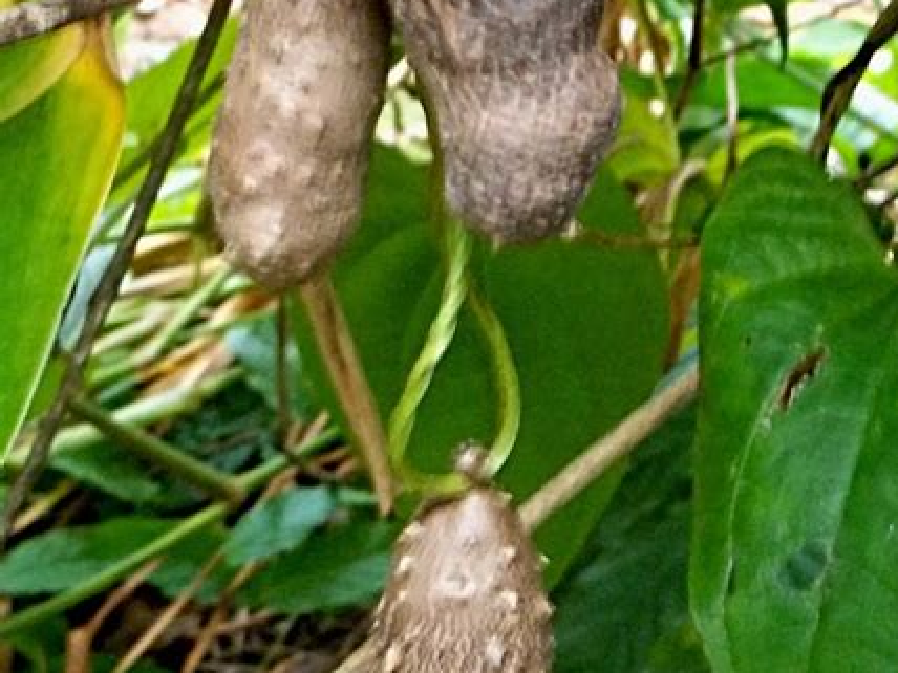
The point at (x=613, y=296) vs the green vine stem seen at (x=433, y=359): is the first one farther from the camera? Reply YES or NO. YES.
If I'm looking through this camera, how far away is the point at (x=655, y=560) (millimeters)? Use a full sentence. Along the camera's viewing axis, the point at (x=655, y=560) is 695 millimeters out.
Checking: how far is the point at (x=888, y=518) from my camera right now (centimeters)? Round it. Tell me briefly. The depth of the point at (x=888, y=518) is 45 centimeters.
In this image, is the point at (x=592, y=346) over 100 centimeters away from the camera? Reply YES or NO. NO.
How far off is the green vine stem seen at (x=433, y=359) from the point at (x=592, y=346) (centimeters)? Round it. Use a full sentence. Measured point to point, the point at (x=592, y=346) and the green vine stem seen at (x=433, y=359) are 22 centimeters apart.
